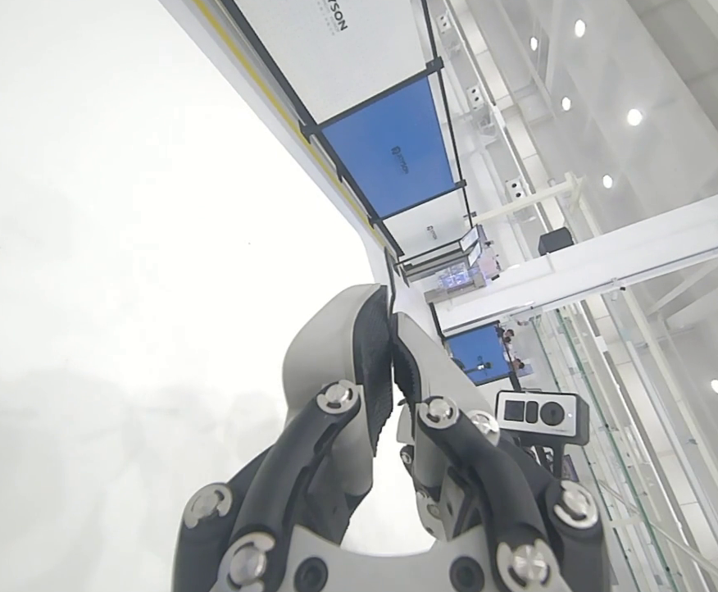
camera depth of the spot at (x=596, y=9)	434 cm.
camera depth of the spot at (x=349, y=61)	209 cm.
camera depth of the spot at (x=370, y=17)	191 cm.
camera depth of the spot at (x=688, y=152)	373 cm.
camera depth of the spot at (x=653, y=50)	380 cm.
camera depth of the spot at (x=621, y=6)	400 cm.
